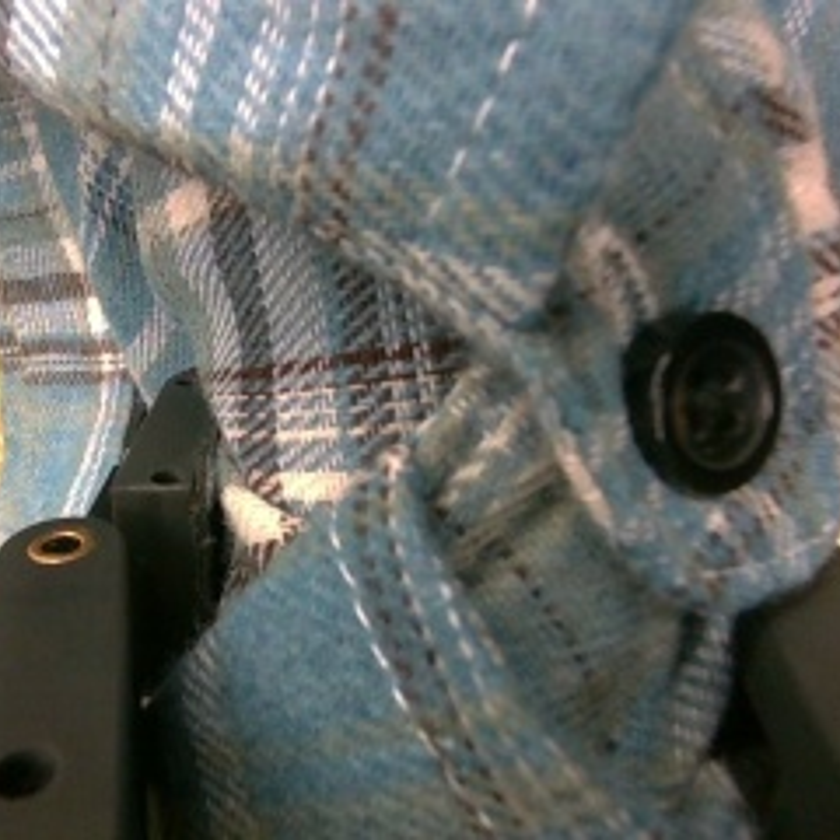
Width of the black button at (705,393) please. approximately 1.2 centimeters
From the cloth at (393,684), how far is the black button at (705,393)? approximately 3.2 centimeters
